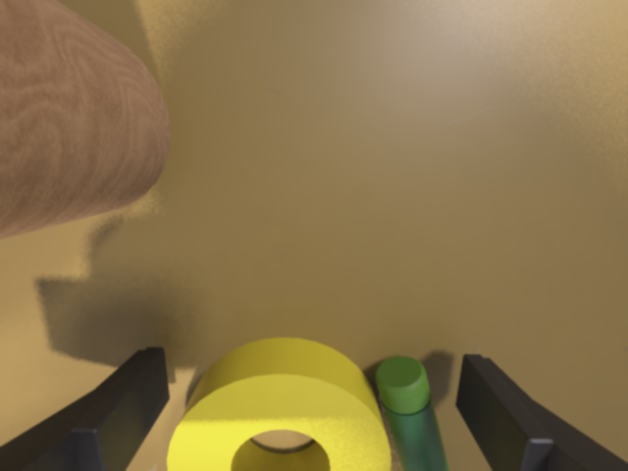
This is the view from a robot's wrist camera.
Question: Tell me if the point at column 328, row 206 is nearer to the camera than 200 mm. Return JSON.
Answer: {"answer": true}

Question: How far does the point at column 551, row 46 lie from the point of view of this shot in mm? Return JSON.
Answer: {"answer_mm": 87}

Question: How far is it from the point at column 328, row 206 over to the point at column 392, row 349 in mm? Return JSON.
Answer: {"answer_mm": 58}

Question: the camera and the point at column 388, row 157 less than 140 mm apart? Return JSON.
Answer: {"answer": true}

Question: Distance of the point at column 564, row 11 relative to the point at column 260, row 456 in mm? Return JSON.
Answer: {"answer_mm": 176}

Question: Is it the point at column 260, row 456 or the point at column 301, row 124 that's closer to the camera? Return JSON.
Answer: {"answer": "point at column 301, row 124"}

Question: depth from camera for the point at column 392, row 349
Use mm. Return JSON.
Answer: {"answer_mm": 109}

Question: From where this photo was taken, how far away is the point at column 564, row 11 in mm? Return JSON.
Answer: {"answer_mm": 85}

